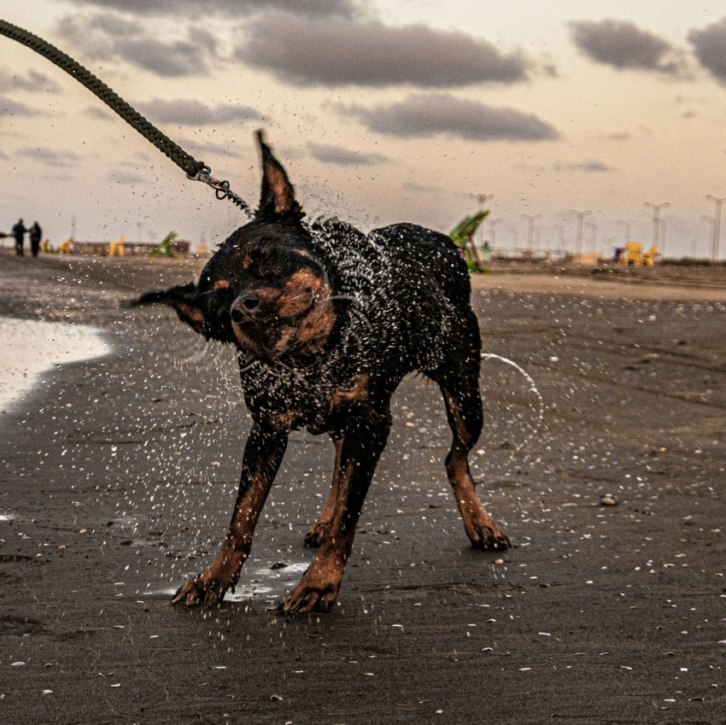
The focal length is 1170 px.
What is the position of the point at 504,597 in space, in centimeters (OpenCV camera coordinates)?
(59, 97, 483)

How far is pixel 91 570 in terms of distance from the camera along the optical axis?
502cm

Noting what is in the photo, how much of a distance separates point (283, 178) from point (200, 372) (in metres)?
6.72

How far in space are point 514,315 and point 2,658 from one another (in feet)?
47.8

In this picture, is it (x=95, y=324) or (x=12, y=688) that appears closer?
(x=12, y=688)

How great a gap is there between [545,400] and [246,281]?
6.49m

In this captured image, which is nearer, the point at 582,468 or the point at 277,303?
the point at 277,303

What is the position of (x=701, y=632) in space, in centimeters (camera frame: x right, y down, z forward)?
(127, 102, 439)

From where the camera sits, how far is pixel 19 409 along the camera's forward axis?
29.1 ft

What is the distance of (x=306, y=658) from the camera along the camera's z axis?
4.04 metres

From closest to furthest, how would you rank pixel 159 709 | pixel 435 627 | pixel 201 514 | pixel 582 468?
pixel 159 709
pixel 435 627
pixel 201 514
pixel 582 468

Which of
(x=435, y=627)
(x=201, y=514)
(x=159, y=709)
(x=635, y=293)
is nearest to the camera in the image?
(x=159, y=709)

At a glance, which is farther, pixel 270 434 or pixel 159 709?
pixel 270 434

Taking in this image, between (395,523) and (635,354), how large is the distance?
767 centimetres

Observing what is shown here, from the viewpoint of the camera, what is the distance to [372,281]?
499 centimetres

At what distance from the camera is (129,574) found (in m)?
4.99

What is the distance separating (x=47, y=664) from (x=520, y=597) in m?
1.94

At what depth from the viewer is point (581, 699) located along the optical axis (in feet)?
12.1

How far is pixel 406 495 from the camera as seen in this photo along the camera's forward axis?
6.63m

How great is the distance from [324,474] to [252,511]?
2374 mm

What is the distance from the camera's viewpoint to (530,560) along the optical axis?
541 centimetres

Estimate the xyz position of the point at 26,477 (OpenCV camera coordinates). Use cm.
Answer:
(-194, 67, 673)

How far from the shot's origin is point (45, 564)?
16.6 ft
